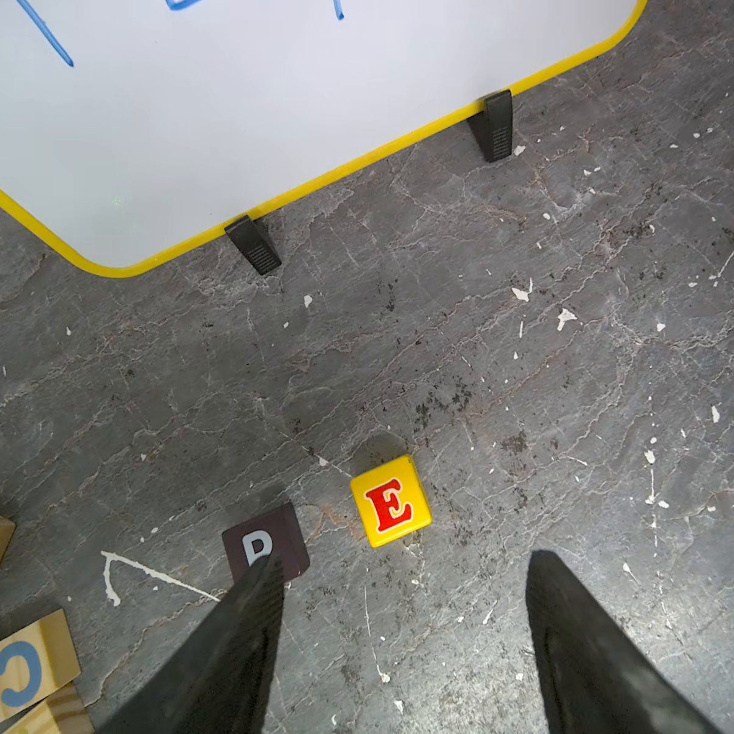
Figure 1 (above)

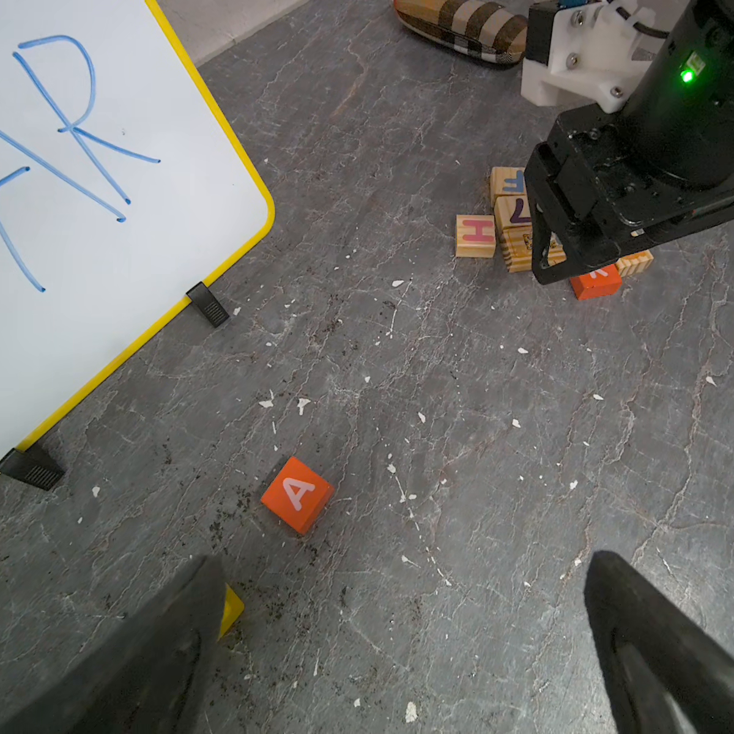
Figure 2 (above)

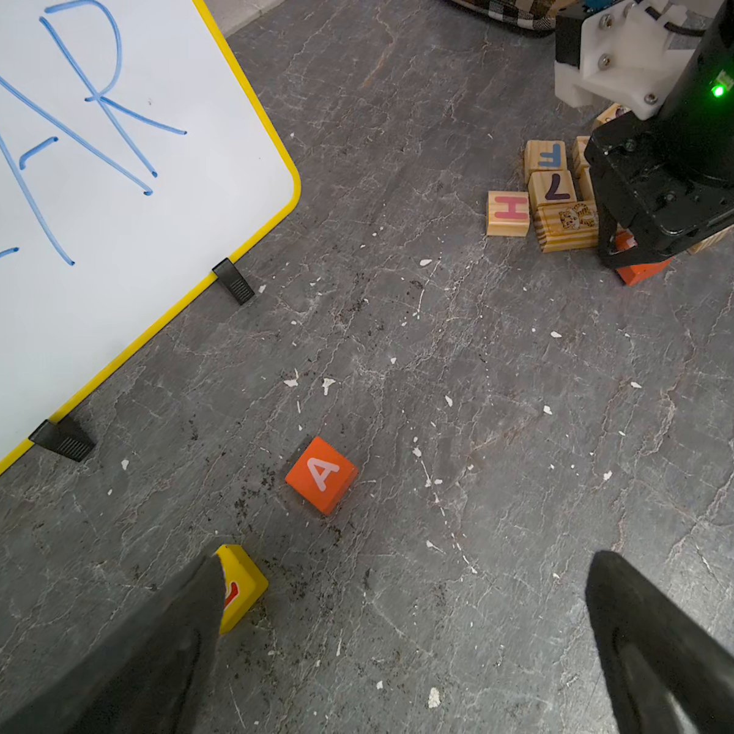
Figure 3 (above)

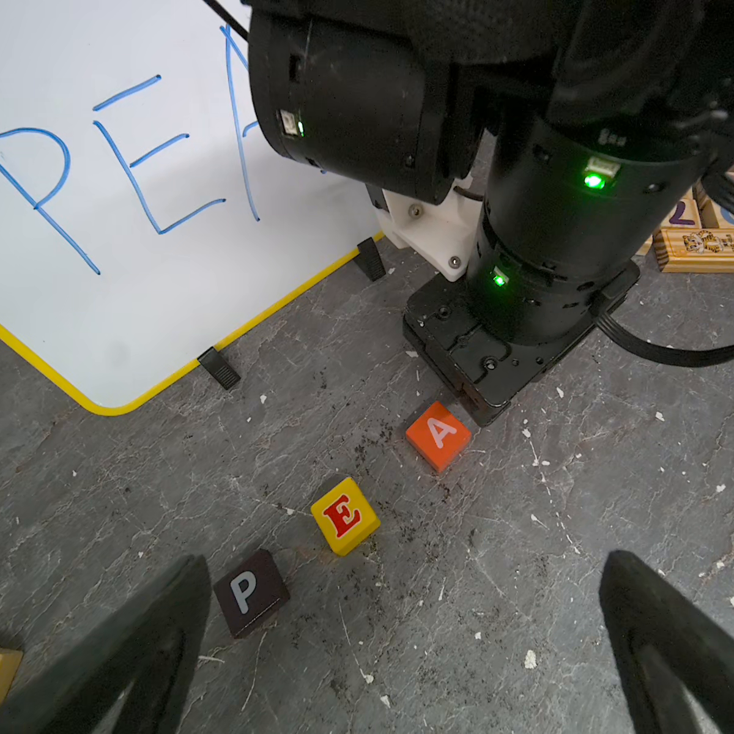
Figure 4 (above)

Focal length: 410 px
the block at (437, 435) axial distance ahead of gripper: 144mm
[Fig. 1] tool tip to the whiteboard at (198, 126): 178mm
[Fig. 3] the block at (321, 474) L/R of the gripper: left
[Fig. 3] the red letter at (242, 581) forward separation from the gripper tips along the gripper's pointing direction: 77mm
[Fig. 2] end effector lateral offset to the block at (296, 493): 63mm to the left
